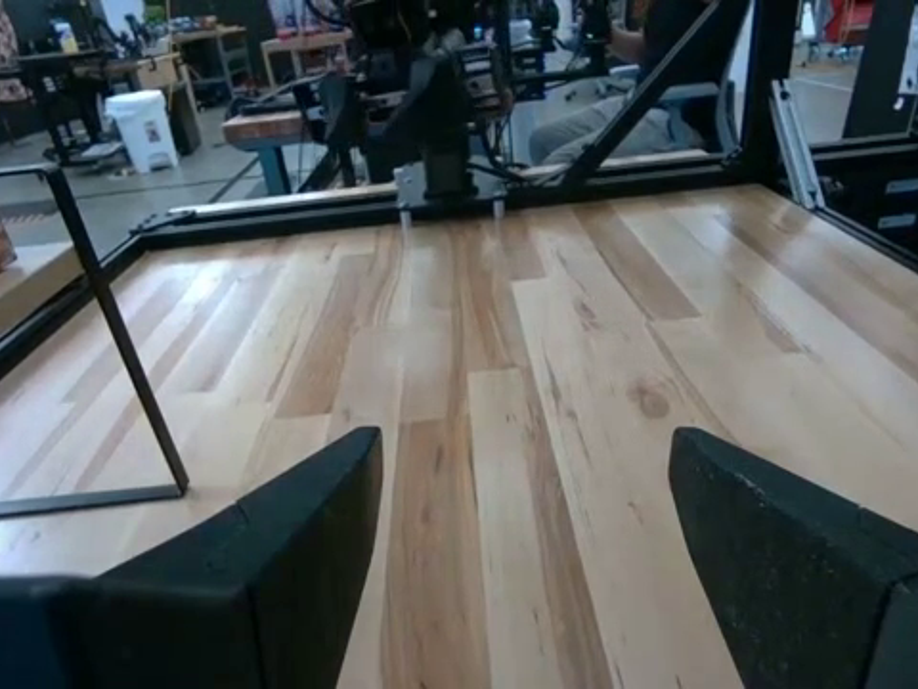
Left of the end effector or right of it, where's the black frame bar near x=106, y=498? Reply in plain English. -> Pretty sure it's left.
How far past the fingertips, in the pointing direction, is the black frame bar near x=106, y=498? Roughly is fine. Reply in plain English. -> 0.20 m or so.
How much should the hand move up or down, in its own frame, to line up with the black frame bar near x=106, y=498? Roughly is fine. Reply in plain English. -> Offset is 0.14 m down.
